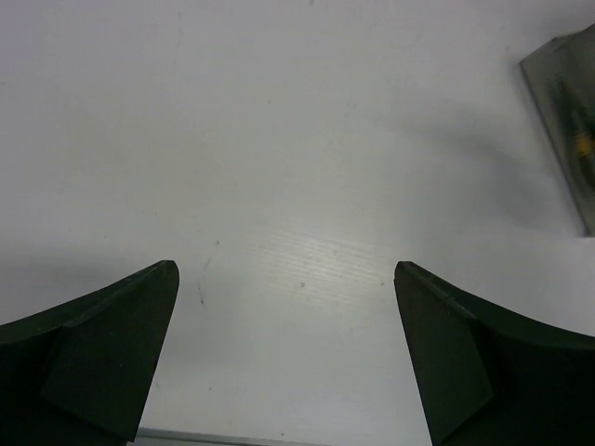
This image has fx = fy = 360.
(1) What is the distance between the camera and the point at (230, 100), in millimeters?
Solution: The camera is 365 mm from the point at (230, 100).
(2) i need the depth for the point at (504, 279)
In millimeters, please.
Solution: Looks like 419 mm.
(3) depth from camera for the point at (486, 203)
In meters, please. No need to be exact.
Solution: The camera is 0.43 m from the point at (486, 203).
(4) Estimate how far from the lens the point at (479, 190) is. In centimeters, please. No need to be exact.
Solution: It's 43 cm away.
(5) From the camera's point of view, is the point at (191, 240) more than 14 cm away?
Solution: Yes
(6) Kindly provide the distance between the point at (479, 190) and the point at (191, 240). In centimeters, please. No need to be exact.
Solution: I'd say 33 cm.
